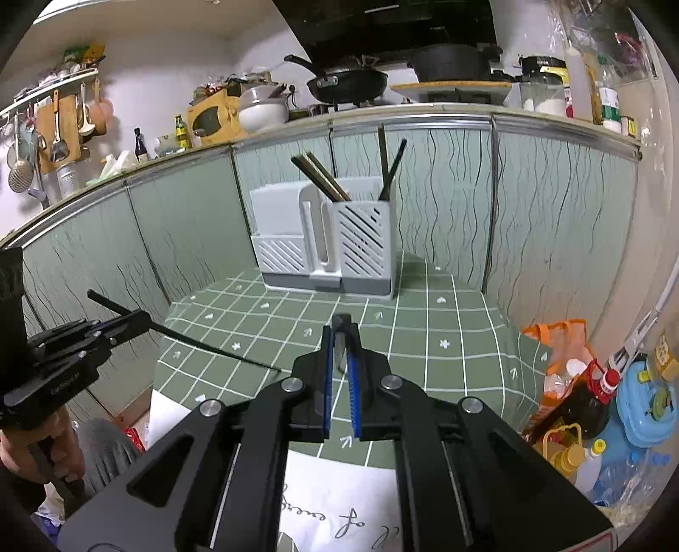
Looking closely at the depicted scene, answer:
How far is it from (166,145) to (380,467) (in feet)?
5.040

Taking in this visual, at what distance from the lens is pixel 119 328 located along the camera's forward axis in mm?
140

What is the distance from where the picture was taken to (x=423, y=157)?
588mm

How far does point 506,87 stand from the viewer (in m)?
0.491

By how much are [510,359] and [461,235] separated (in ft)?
1.438

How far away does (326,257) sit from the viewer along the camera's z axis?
1.374 ft

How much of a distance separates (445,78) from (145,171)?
0.992 m

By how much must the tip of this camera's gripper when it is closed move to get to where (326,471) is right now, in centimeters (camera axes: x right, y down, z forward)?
(-1.1, 15.2, 6.4)

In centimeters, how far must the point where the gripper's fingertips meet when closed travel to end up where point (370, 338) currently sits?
22.6

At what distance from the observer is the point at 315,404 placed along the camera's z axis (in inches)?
2.95

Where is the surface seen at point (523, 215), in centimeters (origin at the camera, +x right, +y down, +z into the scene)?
(45.2, -13.5, 50.6)

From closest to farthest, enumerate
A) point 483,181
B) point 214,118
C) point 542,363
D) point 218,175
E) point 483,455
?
point 483,455, point 542,363, point 483,181, point 218,175, point 214,118

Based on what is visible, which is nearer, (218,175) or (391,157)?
(391,157)

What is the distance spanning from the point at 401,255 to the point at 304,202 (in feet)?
0.844

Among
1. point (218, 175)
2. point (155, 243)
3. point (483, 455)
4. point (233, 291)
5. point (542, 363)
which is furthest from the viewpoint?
point (218, 175)

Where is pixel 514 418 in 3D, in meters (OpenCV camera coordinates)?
(0.211, 0.175, 0.220)

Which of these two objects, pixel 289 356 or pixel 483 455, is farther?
pixel 289 356

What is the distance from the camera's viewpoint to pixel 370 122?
0.608 m

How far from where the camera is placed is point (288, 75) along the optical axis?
117.7 cm

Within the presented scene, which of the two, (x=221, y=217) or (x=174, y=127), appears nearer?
(x=221, y=217)

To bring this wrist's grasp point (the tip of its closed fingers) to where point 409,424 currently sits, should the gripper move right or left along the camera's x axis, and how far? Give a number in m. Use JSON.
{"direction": "right", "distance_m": 0.019}

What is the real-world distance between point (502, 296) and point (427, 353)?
477 millimetres

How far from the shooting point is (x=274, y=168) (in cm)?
83.4

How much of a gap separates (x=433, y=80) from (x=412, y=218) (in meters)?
0.495

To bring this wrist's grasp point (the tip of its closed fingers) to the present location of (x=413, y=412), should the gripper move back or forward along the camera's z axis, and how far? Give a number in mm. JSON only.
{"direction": "back", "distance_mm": 64}

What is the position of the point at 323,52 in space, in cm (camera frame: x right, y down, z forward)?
(-6.6, -106.0, 93.3)

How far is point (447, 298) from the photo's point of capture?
397 mm
